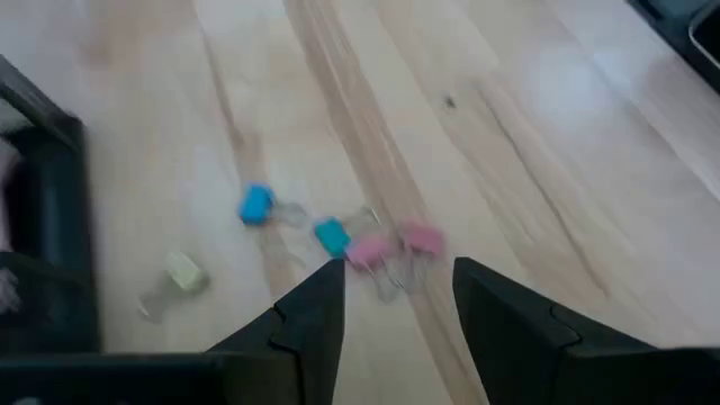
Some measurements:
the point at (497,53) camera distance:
196 mm
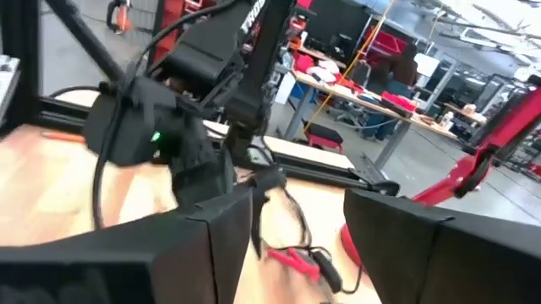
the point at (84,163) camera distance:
419 mm
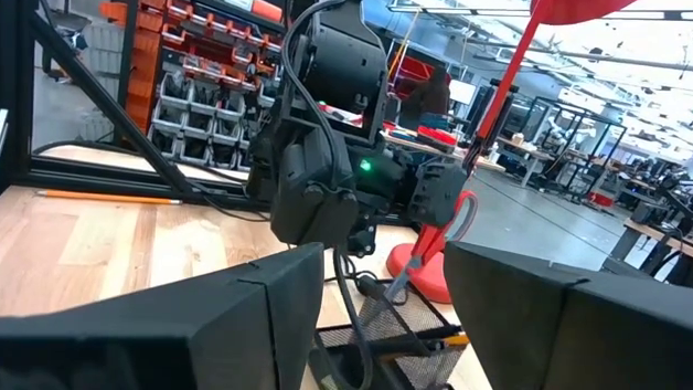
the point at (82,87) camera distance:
489 mm
